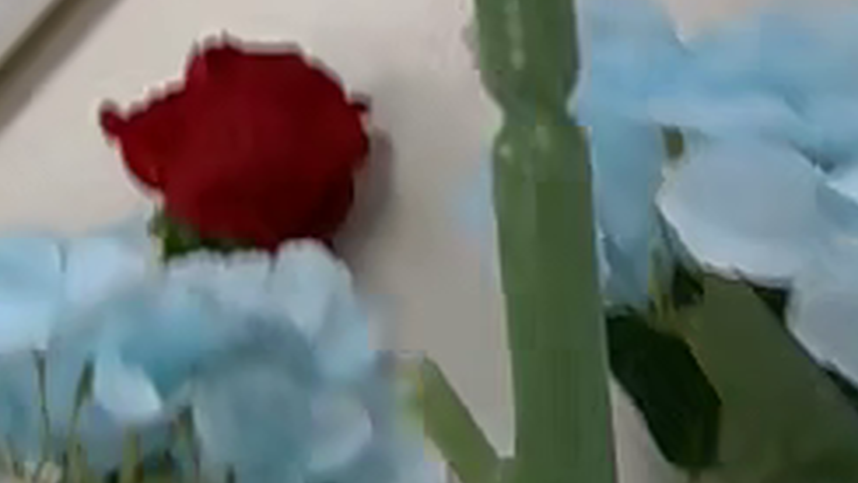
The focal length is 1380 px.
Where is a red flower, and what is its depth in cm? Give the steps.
Location: (239, 145)
Edge pixels: (162, 209), (345, 93)
Size in the image = √((345 − 162)² + (209 − 93)²) = 217 px
Physical size ≈ 7.0 cm
Distance = focal length × physical size ÷ size in the image = 1380 × 7.0 ÷ 217 = 44.5 cm
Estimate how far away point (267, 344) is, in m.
0.360
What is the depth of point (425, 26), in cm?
51.1
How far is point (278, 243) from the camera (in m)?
0.442
